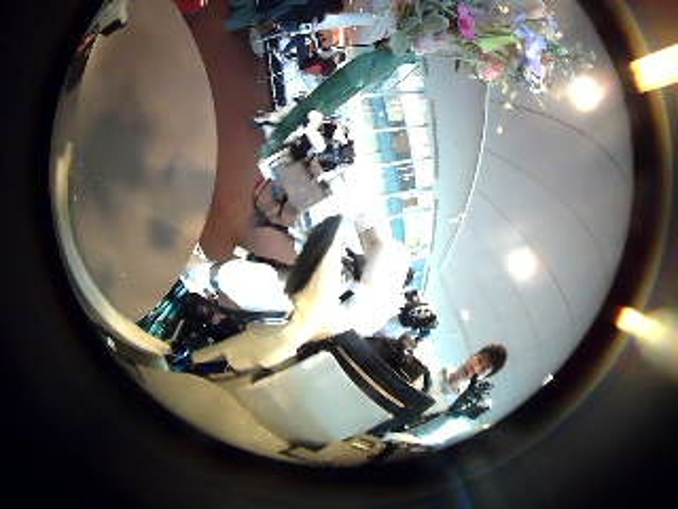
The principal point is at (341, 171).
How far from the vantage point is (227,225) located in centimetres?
134.0

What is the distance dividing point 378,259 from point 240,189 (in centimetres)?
185.7

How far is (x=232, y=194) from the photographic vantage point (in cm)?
150.3

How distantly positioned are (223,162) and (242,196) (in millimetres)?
459

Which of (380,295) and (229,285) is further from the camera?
(229,285)

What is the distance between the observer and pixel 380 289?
0.831 ft

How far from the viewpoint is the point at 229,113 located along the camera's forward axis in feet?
5.23

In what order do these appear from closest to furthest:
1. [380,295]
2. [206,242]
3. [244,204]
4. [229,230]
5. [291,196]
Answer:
1. [291,196]
2. [380,295]
3. [206,242]
4. [229,230]
5. [244,204]

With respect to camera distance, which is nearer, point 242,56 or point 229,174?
point 229,174

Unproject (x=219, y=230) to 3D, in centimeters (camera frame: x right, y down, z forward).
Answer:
(-114.2, 53.8, 121.4)

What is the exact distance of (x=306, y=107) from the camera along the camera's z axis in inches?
8.12

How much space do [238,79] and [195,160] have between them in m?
2.04

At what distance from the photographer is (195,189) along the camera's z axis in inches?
15.71

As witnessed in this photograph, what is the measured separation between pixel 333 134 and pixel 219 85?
1986 millimetres

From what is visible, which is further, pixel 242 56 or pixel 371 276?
pixel 242 56

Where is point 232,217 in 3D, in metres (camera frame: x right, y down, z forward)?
(-1.136, 0.466, 1.427)

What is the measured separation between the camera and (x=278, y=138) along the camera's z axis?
22.2 centimetres

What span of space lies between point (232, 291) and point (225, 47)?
2.52 meters

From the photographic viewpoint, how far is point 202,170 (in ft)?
1.43

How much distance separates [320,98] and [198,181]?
509mm

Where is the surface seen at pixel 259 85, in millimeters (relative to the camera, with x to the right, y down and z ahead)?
(-1413, -1492, 2364)

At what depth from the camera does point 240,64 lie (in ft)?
5.84

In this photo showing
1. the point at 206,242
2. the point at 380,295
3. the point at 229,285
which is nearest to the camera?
the point at 380,295
